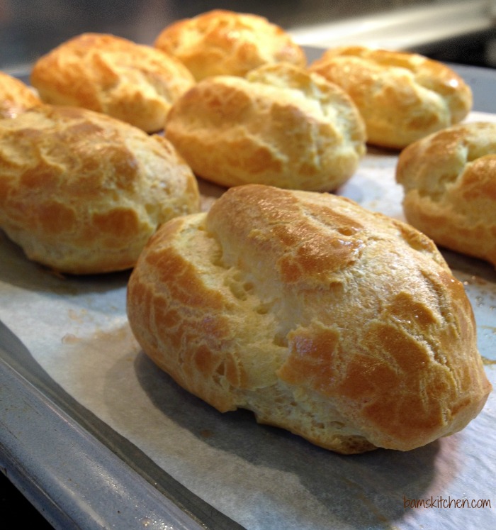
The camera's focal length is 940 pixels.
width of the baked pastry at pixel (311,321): 0.052 metres.
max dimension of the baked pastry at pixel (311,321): 0.082 metres.
